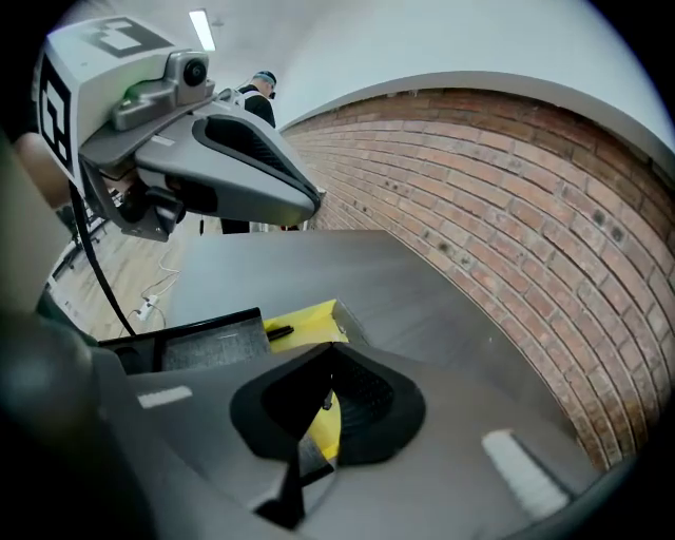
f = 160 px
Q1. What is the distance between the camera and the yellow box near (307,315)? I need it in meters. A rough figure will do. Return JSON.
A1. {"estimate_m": 0.27}

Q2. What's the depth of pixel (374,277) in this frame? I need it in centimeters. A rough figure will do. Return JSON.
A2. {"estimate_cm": 44}

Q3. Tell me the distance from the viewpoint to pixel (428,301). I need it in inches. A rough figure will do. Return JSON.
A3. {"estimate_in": 16}

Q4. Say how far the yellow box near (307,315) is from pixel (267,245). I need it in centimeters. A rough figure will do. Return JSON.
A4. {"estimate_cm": 28}

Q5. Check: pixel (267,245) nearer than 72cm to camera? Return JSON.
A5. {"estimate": true}

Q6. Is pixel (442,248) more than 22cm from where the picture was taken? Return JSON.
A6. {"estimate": true}

